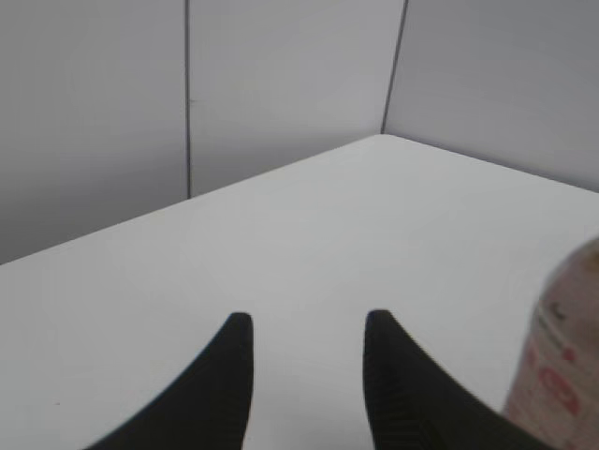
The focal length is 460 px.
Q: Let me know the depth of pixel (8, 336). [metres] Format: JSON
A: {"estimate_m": 0.284}
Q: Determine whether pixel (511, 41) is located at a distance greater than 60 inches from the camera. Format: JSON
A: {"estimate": false}
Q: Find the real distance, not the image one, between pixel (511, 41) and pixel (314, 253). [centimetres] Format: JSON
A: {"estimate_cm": 45.3}
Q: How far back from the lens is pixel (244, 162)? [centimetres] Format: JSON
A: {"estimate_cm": 61.7}
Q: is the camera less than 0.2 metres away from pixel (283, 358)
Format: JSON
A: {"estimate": false}
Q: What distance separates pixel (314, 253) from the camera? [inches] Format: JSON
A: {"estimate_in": 15.5}
